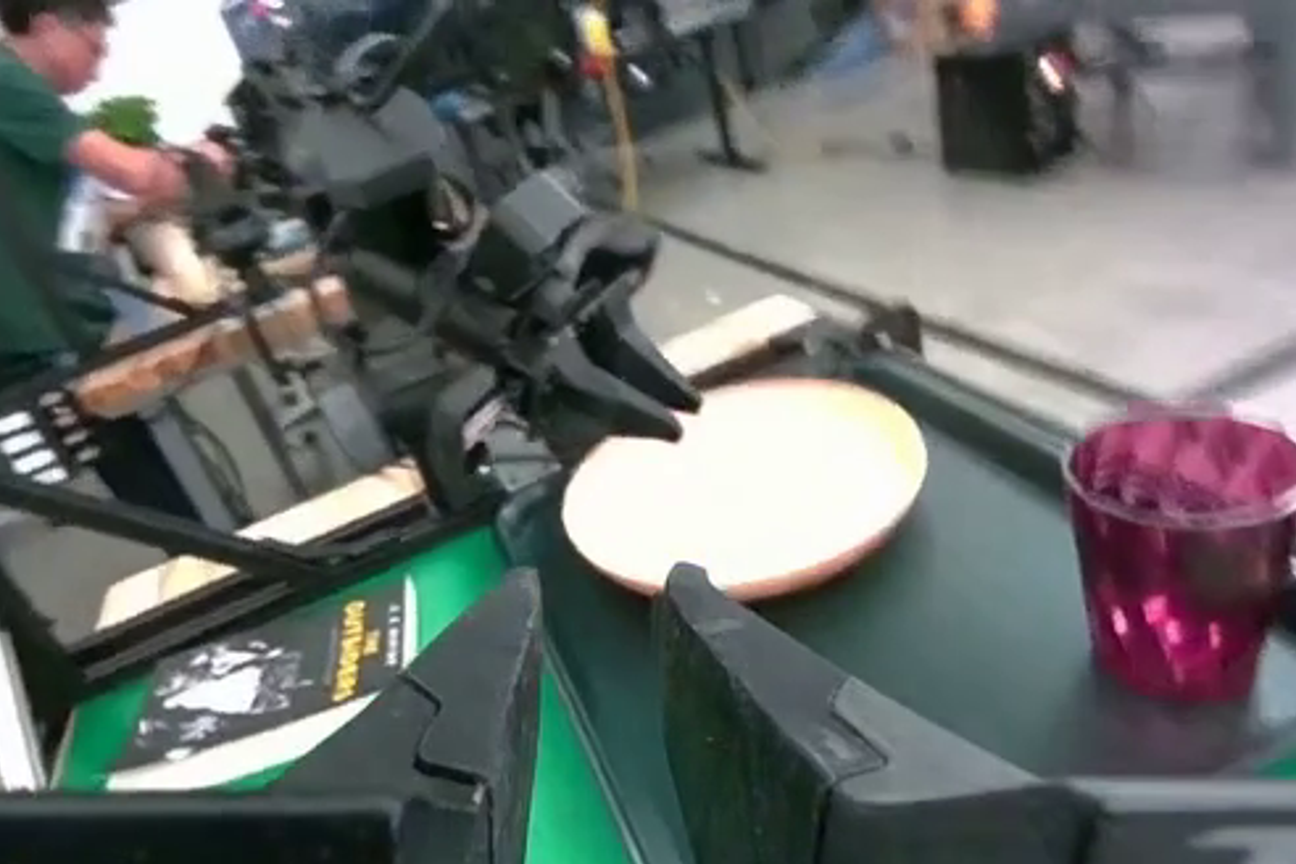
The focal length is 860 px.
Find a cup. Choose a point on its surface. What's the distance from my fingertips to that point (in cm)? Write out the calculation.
Where the fingertips would meet: at (617, 617), depth ≈ 10.9 cm
Cup: at (1189, 478), depth ≈ 39.0 cm
Forward = object depth - fingertip depth = 39.0 - 10.9 = 28.1 cm
Right of the fingertips ≈ 29.3 cm
Down from the fingertips ≈ -1.6 cm
Straight-line distance = √(forward² + right² + down²) = √(28.1² + 29.3² + (-1.6)²) = 40.6 cm
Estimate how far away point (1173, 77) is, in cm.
313.9
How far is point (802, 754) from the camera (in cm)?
6.1
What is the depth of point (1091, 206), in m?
2.919
